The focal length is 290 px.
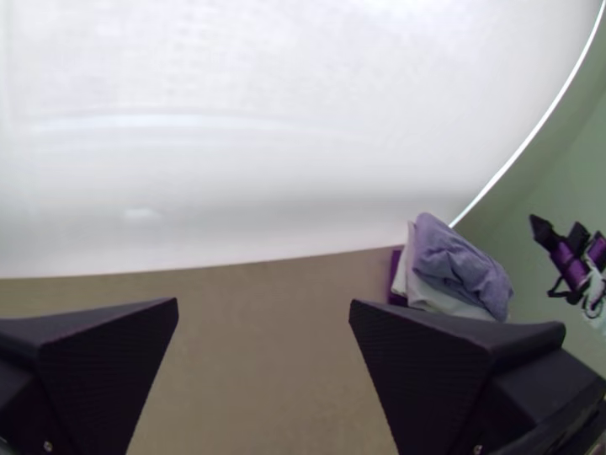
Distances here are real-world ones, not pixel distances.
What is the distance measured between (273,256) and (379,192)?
265mm

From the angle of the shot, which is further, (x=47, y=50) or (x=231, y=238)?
(x=231, y=238)

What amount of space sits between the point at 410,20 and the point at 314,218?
0.405 metres

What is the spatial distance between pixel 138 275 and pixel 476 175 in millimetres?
938

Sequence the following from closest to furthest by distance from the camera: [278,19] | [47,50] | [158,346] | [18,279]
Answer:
1. [158,346]
2. [47,50]
3. [278,19]
4. [18,279]

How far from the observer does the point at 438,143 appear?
55.7 centimetres

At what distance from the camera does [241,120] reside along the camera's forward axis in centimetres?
33.5

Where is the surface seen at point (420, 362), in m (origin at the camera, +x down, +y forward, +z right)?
(0.035, 0.066, 0.032)

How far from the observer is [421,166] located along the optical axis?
603 millimetres

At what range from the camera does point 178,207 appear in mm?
402

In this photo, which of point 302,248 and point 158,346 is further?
point 302,248

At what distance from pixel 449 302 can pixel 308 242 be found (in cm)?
32.3

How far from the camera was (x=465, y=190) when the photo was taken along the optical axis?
2.801 feet

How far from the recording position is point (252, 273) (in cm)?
49.5

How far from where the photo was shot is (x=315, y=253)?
1.993ft

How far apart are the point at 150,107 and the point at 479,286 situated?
0.644m

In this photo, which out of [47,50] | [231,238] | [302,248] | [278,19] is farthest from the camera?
[302,248]

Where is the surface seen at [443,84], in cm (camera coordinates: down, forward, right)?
(-24.2, 41.6, 24.9)

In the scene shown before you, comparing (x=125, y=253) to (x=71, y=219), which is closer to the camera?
(x=71, y=219)

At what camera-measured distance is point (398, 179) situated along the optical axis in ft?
1.983

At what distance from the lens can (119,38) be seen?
0.616 ft

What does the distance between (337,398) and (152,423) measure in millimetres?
281

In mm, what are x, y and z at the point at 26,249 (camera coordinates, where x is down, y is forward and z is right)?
(34, 302, -433)
